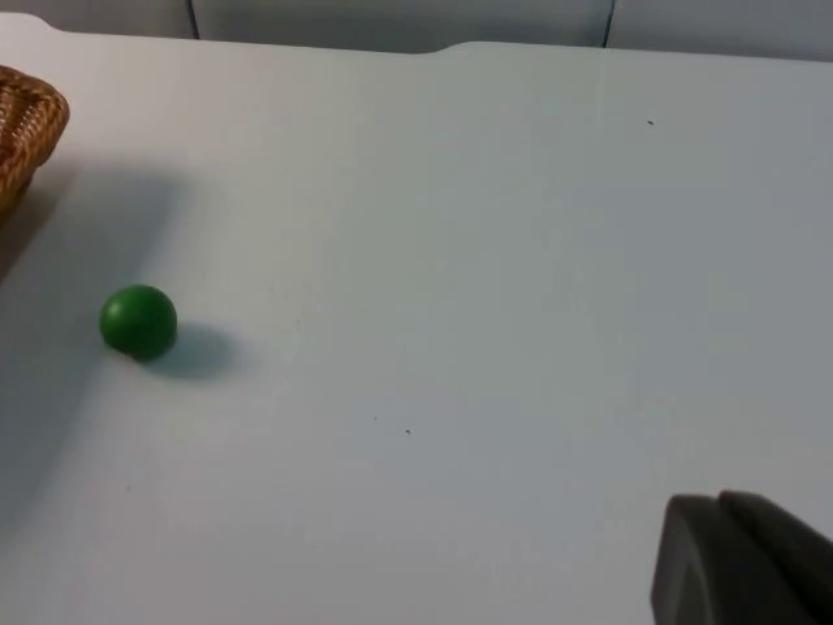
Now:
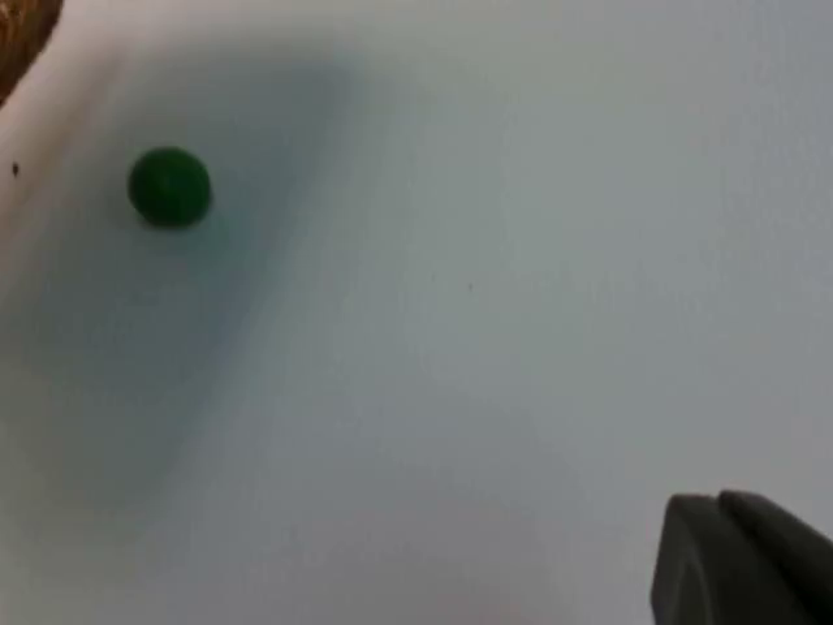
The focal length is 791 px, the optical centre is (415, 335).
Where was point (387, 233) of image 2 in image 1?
[334, 378]
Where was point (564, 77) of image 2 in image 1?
[496, 263]
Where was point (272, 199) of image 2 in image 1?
[231, 342]
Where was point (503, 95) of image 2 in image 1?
[444, 273]
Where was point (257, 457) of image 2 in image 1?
[190, 577]
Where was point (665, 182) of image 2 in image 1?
[581, 354]
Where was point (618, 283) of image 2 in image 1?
[540, 435]
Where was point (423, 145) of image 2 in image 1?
[372, 307]
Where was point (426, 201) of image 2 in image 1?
[372, 353]
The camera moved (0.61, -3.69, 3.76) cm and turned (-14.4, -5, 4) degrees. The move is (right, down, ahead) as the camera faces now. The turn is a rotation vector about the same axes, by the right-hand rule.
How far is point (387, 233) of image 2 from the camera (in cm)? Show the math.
Same point in image 1: (334, 378)
Lens distortion: small
Without the rotation = (334, 378) rotated by (14.4, 5, -4) degrees = (399, 181)
Disparity in y = 181 − 233 = -52 px
Pixels from centre = 181 − 335 = -154 px
Depth = (focal length × move down − pixels from centre × move ahead) ÷ disparity = (791 × (-3.69) − (-154) × 3.76) ÷ (-52) = (-2918.79 − (-579.04)) ÷ (-52) = -2339.75 ÷ (-52) = 45.0 cm
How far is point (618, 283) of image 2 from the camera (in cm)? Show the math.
Same point in image 1: (540, 435)
Lens distortion: small
Without the rotation = (540, 435) rotated by (14.4, 5, -4) degrees = (612, 224)
Disparity in y = 224 − 283 = -59 px
Pixels from centre = 224 − 335 = -111 px
Depth = (focal length × move down − pixels from centre × move ahead) ÷ disparity = (791 × (-3.69) − (-111) × 3.76) ÷ (-59) = (-2918.79 − (-417.36)) ÷ (-59) = -2501.43 ÷ (-59) = 42.4 cm
